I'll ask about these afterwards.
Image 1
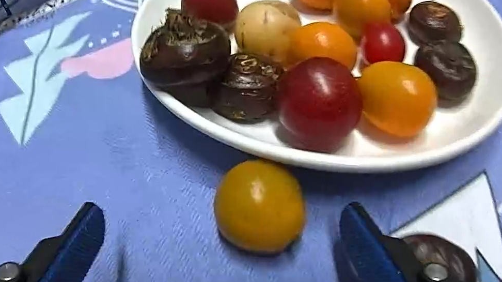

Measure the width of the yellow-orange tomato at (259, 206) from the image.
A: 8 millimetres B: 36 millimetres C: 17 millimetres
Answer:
B
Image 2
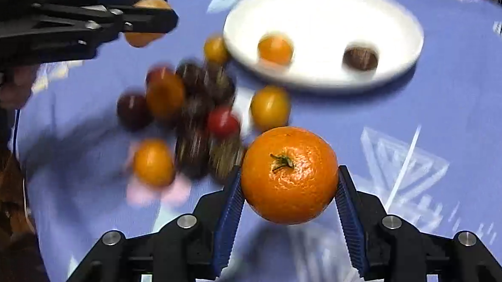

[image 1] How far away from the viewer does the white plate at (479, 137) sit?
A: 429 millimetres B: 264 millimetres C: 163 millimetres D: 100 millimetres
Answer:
D
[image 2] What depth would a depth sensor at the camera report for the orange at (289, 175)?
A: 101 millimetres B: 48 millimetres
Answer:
A
